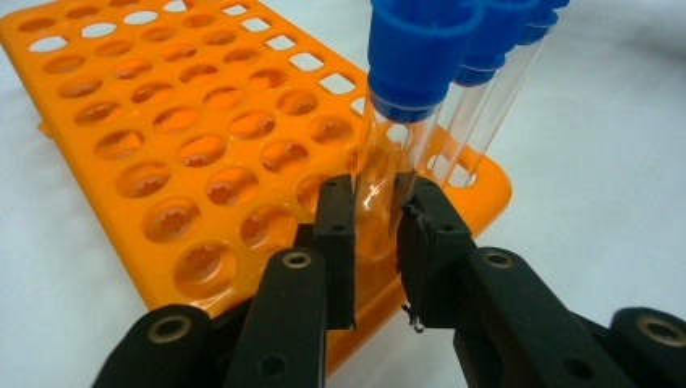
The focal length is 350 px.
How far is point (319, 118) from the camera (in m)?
0.146
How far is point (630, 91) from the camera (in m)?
0.247
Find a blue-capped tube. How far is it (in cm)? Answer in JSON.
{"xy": [437, 36], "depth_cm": 5.1}
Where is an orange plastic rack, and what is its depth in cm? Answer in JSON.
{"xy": [198, 104], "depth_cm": 14.9}
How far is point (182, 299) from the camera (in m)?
0.097
